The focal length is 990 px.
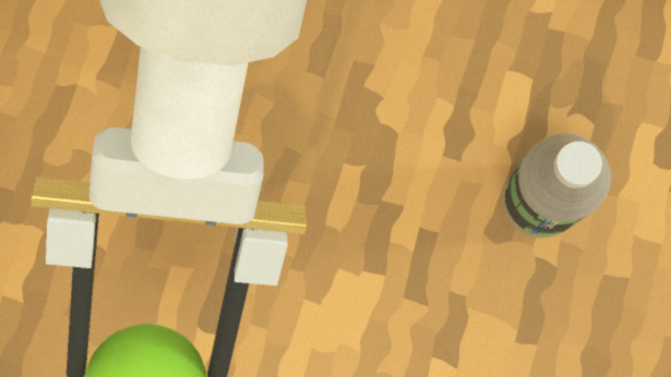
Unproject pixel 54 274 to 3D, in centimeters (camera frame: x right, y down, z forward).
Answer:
(-23.9, 7.3, 83.1)

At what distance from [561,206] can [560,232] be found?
0.10m

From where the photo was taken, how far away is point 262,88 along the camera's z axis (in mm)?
854

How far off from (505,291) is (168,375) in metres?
0.40

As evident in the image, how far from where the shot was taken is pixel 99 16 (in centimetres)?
87.1

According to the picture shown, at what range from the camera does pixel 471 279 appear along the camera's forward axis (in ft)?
2.69

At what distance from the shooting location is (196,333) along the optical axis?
0.82 metres

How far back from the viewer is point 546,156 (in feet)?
2.32

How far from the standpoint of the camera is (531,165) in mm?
718

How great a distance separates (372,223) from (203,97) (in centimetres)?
47.3

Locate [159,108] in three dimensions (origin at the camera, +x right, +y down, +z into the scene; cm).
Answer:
(-6.7, -3.1, 37.3)

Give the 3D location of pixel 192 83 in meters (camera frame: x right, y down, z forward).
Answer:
(-0.053, -0.039, 0.362)

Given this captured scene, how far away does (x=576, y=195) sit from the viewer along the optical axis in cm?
70.0

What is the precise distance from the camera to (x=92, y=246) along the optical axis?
0.43 meters

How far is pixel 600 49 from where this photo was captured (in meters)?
0.85
